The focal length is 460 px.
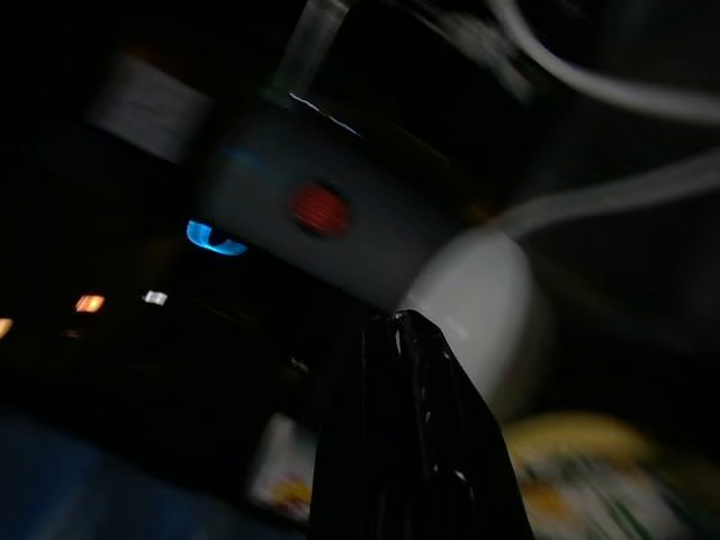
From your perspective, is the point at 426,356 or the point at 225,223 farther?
the point at 225,223

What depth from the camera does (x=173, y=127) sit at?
1.527ft

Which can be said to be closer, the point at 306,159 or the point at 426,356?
the point at 426,356

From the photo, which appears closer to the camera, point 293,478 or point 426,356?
point 426,356

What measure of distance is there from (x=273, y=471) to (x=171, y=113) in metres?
0.36

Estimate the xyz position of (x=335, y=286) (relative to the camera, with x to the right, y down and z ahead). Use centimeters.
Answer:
(-2.4, 1.5, 39.0)

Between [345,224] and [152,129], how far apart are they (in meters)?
0.25

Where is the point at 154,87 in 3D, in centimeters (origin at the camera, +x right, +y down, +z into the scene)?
(-21.3, -18.4, 46.2)

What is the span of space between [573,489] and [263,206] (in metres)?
0.27

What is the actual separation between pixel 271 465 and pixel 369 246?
0.22 metres

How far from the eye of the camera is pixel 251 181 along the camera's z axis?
0.35 meters

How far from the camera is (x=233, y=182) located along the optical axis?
34.8cm

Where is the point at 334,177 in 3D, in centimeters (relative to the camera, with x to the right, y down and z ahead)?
(-2.4, -7.2, 36.3)

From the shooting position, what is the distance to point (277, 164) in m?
0.35

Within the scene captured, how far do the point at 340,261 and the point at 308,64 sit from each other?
0.521 feet

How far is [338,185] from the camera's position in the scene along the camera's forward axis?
361mm

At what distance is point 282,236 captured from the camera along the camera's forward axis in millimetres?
361

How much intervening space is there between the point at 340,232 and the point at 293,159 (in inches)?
2.64

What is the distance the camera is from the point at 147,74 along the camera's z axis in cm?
46.1

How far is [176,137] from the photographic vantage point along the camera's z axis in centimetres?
46.6

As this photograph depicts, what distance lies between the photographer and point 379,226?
37.1 cm
